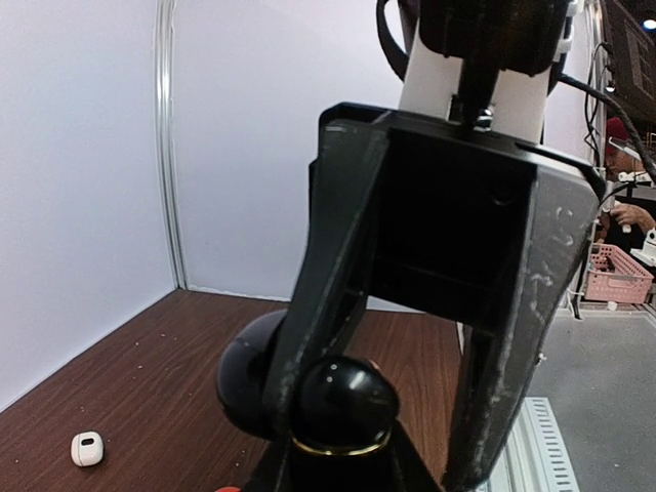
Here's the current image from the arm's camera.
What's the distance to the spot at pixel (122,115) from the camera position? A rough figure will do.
It's about 0.65 m away.
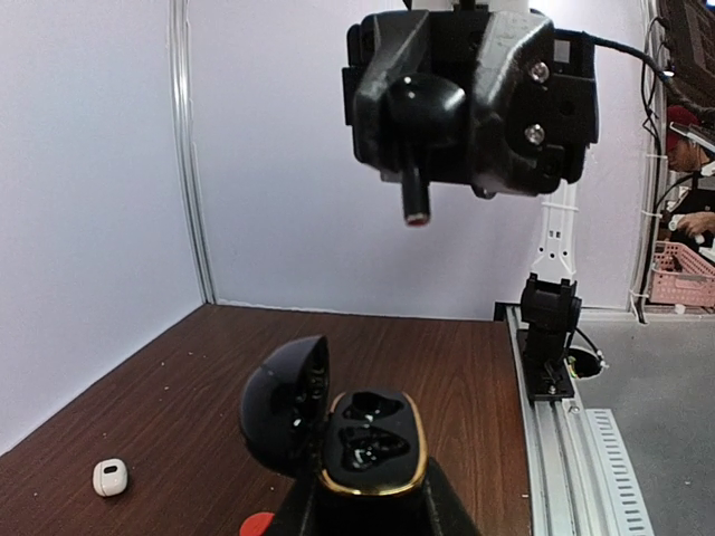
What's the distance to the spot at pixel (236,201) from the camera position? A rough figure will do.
It's about 0.83 m away.
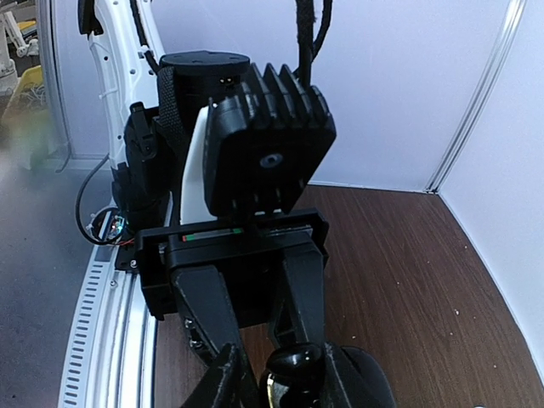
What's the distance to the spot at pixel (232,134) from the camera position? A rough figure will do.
It's about 0.07 m away.
